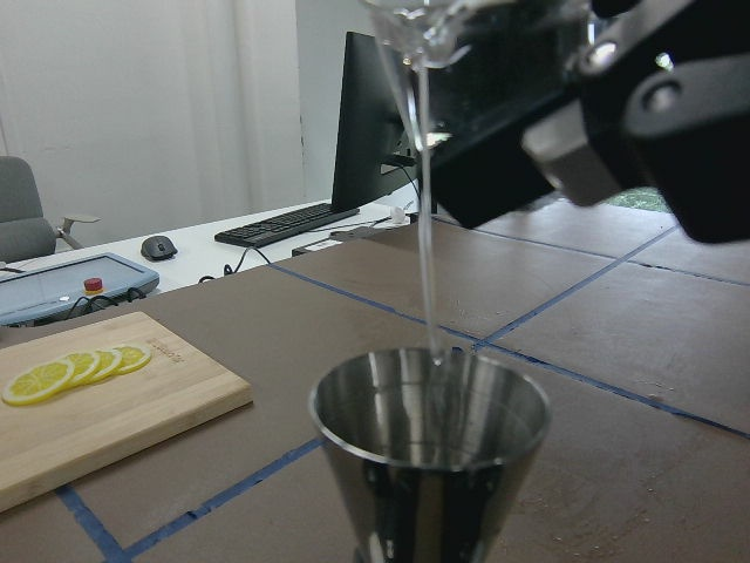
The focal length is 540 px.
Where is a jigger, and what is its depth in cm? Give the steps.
Location: (410, 486)
Edges: (326, 455), (533, 455)
Size in pixels = 533 - 326 = 207 px
True size ~ 7.2 cm
Distance = focal length * true size / size in pixels = 540 * 7.2 / 207 = 18.8 cm
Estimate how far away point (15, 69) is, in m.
2.127
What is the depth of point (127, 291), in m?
0.971
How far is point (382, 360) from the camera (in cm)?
23.2
